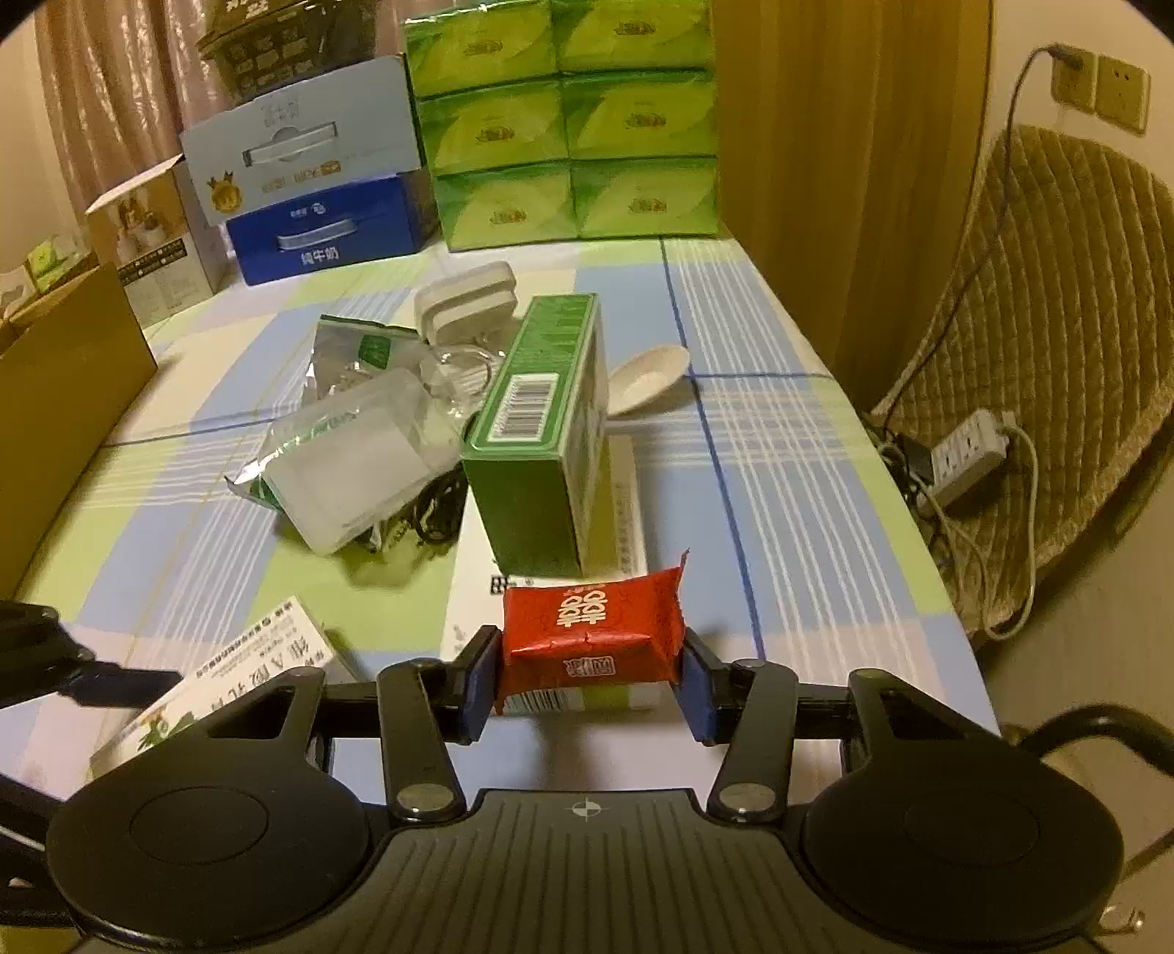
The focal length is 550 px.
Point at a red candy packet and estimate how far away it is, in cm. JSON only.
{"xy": [595, 635], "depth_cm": 12.6}
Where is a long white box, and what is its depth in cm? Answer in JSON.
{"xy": [473, 590], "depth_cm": 19.4}
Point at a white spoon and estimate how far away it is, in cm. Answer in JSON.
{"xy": [646, 375], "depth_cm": 29.8}
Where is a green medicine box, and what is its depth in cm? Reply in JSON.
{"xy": [547, 434], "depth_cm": 16.3}
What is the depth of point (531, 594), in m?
0.141
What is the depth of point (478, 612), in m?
0.187
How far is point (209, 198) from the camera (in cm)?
42.7
